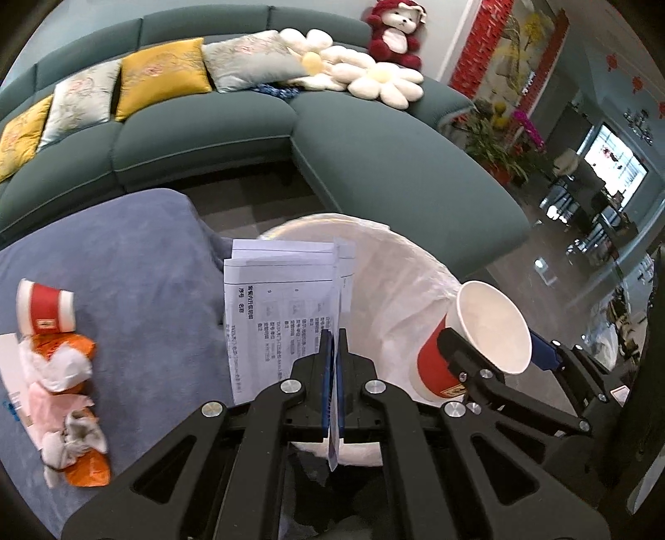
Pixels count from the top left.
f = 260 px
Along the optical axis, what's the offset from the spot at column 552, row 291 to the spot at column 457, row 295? -1.119 m
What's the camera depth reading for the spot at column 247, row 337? 0.132 m
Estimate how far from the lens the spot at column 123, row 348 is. 0.211 m
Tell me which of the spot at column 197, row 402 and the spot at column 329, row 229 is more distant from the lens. the spot at column 329, row 229
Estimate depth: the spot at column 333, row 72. 1.055 m
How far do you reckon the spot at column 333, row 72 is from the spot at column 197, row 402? 1.452 m
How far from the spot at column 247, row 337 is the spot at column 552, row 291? 1.912 m
